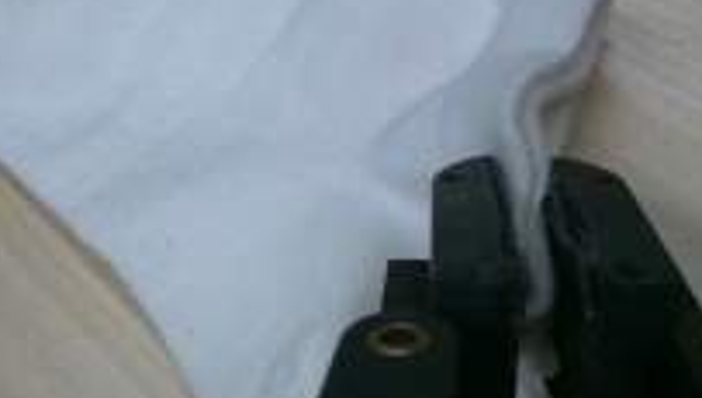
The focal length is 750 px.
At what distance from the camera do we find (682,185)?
11.6 centimetres

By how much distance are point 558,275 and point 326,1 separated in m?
0.072

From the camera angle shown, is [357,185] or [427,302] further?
[357,185]

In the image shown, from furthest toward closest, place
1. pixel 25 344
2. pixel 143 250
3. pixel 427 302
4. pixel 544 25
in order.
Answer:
pixel 25 344 > pixel 143 250 > pixel 544 25 > pixel 427 302

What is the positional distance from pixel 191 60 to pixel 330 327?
0.067 meters

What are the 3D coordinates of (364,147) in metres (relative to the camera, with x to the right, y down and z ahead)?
(0.002, -0.008, 0.115)

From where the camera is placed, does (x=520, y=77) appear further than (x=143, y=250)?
No

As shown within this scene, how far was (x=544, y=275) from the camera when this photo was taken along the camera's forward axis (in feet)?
0.283

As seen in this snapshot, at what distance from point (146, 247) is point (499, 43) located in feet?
0.214

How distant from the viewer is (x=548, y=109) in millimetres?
104

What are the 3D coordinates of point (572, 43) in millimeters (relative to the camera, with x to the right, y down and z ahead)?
(30, -21, 100)

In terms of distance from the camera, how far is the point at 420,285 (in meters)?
0.082

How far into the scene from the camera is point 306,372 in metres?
0.103

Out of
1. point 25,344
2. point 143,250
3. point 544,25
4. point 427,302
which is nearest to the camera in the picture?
point 427,302

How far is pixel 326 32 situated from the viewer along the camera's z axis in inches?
5.13

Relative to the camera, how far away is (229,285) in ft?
0.379

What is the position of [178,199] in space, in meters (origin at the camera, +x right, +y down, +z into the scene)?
(-0.028, 0.000, 0.128)

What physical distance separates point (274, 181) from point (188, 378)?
0.031 meters

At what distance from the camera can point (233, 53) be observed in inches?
5.59

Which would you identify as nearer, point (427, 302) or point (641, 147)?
point (427, 302)

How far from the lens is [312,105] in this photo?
0.124 m

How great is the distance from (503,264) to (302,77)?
0.214 ft

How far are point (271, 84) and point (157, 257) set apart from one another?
0.113 feet
